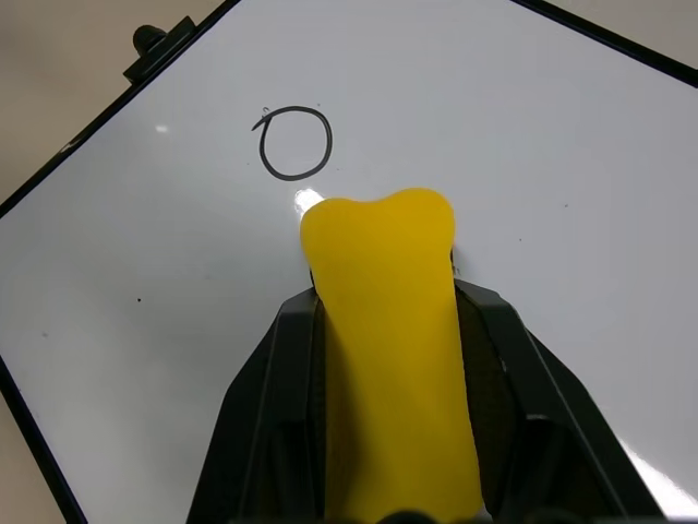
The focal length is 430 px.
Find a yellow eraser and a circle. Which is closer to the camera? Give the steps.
Yellow eraser: pixel (400, 447), depth ≈ 8.2 cm
Circle: pixel (265, 120), depth ≈ 14.0 cm
Depths: 8.2 < 14.0
Closer: yellow eraser
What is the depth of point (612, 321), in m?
0.102
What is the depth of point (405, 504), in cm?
8.0
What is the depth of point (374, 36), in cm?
14.0
